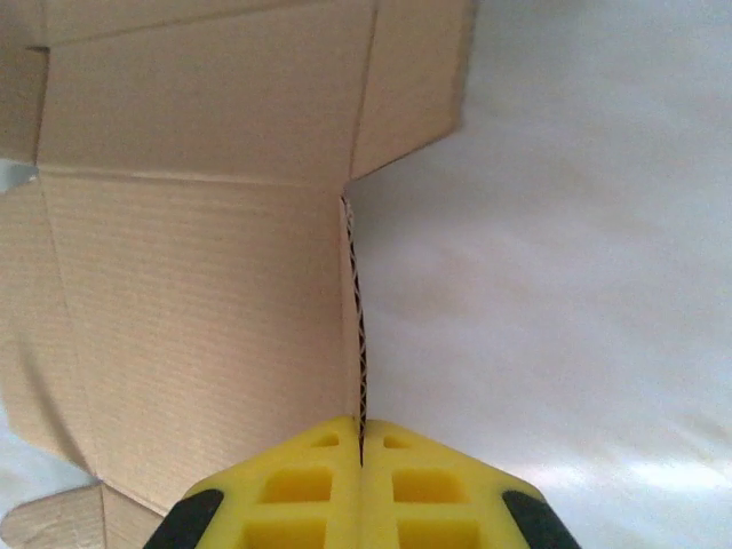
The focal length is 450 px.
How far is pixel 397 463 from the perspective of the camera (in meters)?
0.07

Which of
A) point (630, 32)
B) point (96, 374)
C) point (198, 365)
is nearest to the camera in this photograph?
point (630, 32)

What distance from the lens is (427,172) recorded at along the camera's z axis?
153 millimetres

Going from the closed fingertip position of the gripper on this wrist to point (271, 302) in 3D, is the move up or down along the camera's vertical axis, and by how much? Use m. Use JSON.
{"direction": "up", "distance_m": 0.025}

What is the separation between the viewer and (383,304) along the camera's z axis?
0.543 ft

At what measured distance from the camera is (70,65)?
18.4cm

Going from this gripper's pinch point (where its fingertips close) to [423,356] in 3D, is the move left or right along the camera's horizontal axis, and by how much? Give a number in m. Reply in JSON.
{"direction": "right", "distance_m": 0.023}

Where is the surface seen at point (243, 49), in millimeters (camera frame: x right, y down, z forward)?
(-41, -81, 159)

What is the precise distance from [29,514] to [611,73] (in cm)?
33.4

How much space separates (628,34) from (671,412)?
11.7cm

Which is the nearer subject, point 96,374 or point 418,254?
point 418,254

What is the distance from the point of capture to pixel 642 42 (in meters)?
0.13

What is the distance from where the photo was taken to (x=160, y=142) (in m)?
0.17

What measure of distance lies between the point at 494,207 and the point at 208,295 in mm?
110

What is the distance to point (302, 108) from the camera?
15.4cm

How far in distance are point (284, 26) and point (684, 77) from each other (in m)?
0.12

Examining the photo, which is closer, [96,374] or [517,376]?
[517,376]

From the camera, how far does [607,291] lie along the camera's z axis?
142mm

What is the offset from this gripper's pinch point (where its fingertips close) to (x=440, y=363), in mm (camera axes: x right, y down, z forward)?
(29, -4, 69)

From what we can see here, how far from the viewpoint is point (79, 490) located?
0.23 metres

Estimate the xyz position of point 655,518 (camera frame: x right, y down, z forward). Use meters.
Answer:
(0.100, 0.081, 0.149)

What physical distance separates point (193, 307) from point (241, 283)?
2.6cm

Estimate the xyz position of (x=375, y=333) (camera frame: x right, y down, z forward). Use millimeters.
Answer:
(6, 21, 168)

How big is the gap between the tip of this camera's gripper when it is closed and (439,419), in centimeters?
8.0

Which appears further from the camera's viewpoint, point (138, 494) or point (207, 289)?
point (138, 494)

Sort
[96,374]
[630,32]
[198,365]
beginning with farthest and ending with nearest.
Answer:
[96,374], [198,365], [630,32]

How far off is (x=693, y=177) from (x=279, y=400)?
15.3 cm
